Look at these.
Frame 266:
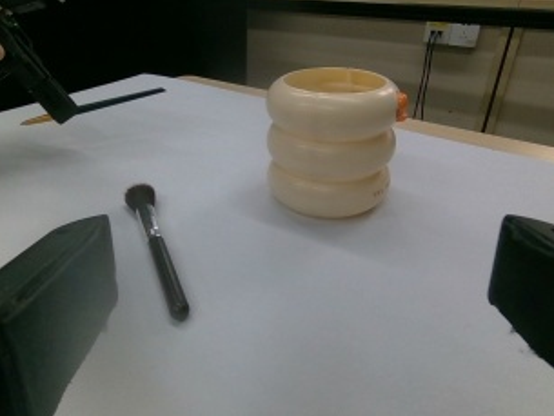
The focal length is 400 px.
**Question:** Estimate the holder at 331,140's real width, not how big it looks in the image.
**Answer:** 9.6 centimeters.

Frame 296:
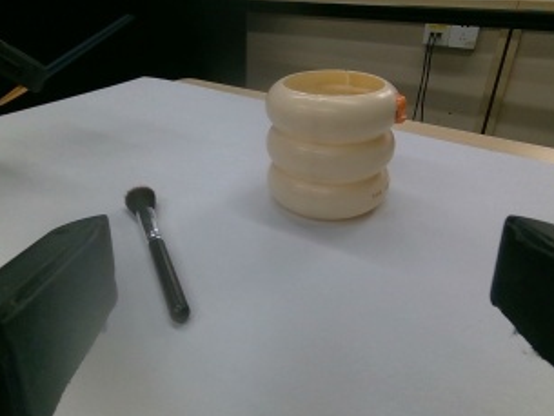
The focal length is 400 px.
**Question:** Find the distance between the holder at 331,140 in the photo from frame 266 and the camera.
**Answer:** 27.5 centimeters.

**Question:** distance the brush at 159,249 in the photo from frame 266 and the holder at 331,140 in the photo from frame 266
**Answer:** 14.0 centimeters.

